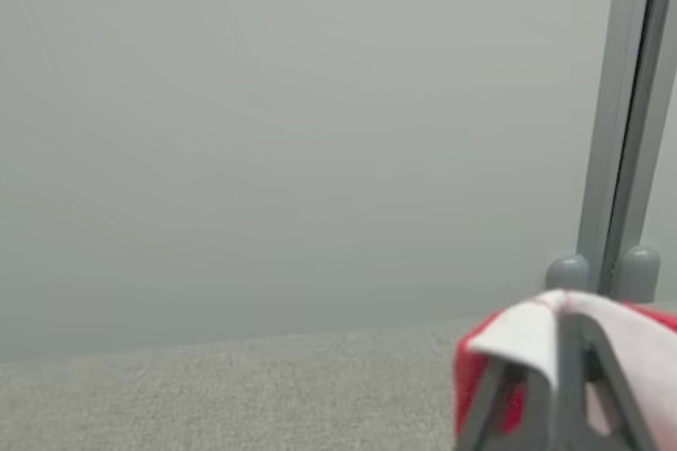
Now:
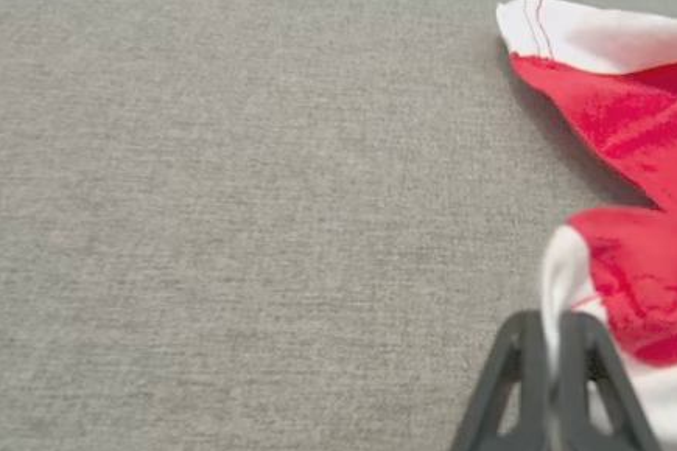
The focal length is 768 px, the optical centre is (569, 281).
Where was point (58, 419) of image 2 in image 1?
out of view
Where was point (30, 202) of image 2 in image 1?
out of view
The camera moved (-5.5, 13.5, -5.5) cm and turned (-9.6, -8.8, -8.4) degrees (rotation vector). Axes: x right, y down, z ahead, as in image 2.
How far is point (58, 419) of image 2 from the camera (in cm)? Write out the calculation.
In image 1: out of view, so can't triangulate
Depth by eye: about 14.4 cm
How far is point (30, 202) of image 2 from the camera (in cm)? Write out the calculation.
In image 1: out of view, so can't triangulate
Depth by eye: about 18.3 cm
